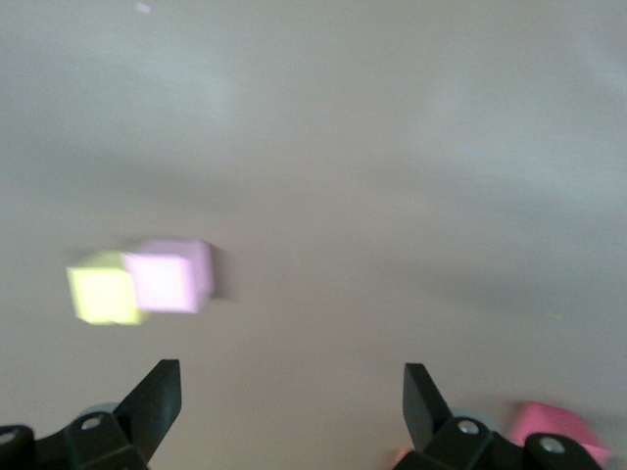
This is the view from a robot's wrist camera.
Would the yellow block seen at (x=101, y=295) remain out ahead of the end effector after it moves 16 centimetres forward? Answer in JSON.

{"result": true}

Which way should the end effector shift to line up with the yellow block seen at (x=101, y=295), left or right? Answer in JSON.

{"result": "left"}

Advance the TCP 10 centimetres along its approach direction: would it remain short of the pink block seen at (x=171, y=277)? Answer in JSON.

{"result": true}

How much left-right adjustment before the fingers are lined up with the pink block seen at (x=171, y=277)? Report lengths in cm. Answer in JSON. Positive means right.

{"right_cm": -13.7}

